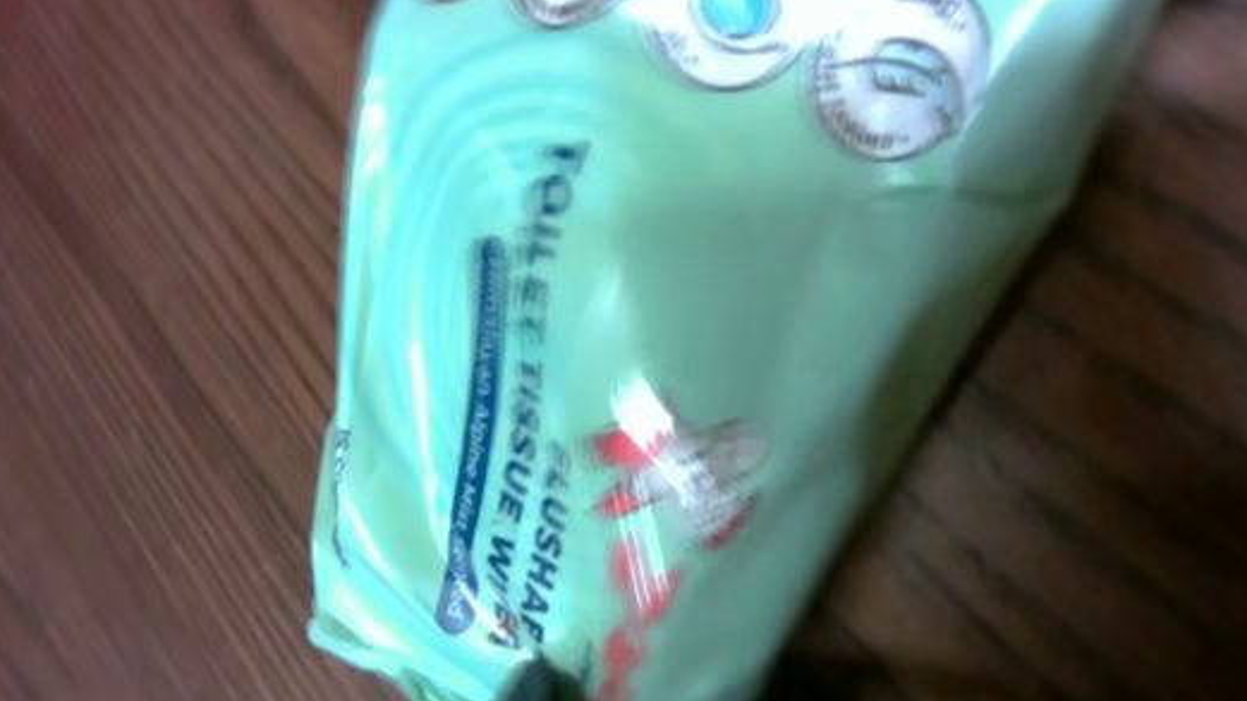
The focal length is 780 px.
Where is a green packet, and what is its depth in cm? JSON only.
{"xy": [707, 197], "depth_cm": 7.3}
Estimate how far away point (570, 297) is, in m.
0.08
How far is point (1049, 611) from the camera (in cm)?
8.1
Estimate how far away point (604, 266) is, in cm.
7.7
